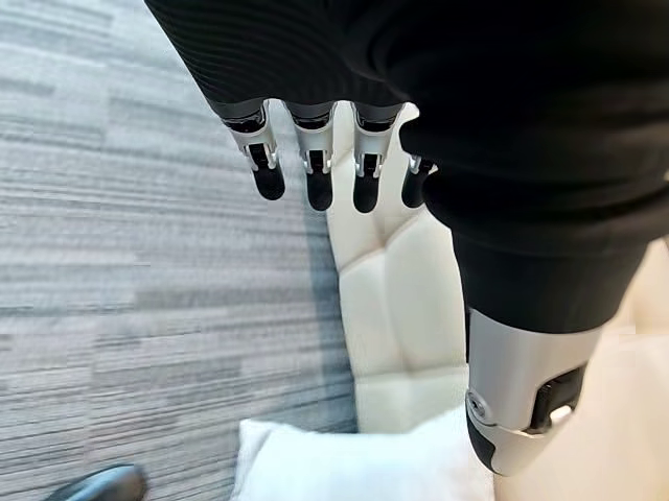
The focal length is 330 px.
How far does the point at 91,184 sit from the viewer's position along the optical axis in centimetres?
54.5

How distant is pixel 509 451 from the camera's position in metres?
0.08

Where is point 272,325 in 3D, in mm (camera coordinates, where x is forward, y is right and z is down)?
(596, -126, 104)

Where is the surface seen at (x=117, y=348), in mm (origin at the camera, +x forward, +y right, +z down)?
(483, -329, 118)

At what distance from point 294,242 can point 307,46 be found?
61.4 cm

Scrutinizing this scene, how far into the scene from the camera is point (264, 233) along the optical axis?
0.65m

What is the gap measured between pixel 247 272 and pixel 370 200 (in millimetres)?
467

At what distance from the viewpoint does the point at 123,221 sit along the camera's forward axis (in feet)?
1.80

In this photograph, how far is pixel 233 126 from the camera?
13.1 cm

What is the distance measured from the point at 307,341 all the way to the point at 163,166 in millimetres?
423

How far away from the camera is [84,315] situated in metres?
0.48

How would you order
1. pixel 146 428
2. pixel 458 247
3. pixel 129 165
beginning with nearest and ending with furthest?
1. pixel 458 247
2. pixel 146 428
3. pixel 129 165

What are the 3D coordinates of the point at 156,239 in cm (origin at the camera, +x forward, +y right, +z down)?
(56.1, -31.6, -4.9)

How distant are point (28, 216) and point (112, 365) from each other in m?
0.26

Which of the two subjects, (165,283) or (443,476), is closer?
(443,476)

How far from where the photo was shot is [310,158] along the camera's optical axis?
15.9 centimetres

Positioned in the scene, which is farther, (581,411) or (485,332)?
(581,411)

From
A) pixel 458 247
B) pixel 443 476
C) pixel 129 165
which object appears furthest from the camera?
pixel 129 165

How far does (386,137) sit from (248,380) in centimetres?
50.6

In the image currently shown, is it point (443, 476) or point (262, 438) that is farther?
point (262, 438)

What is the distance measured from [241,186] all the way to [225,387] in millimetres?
387

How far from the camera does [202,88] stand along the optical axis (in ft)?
0.29

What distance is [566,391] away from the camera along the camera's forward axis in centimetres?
6.6
